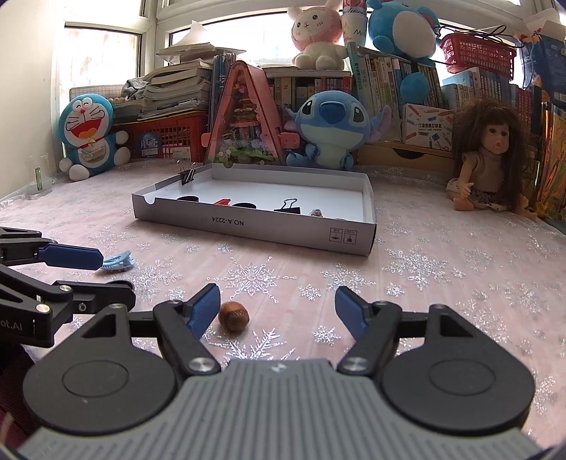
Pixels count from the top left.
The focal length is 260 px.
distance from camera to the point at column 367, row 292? around 20.5 centimeters
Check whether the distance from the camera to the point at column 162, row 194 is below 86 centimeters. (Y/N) Y
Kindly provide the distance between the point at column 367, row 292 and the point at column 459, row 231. around 21.2 centimeters
